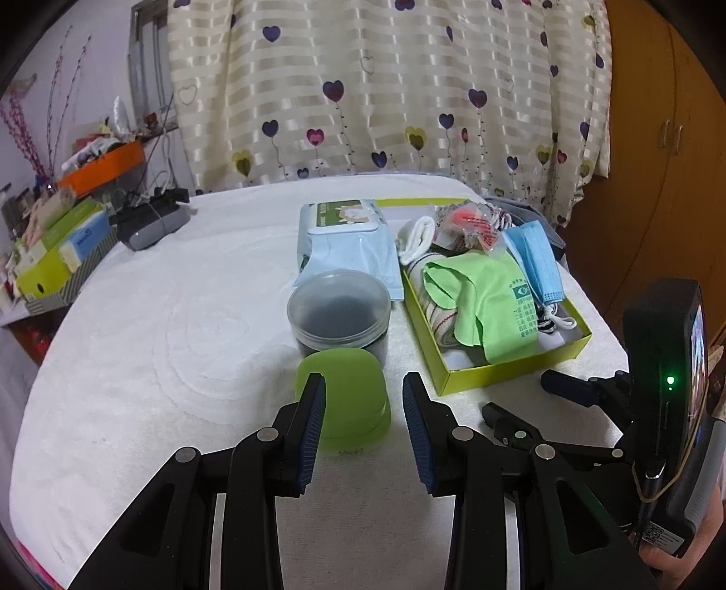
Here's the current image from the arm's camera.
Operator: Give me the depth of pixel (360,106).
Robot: 0.568 m.
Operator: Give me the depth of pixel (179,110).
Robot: 0.415 m.
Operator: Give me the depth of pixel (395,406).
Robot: 0.191 m.
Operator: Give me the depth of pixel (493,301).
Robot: 0.187 m.
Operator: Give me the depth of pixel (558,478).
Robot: 0.051 m.
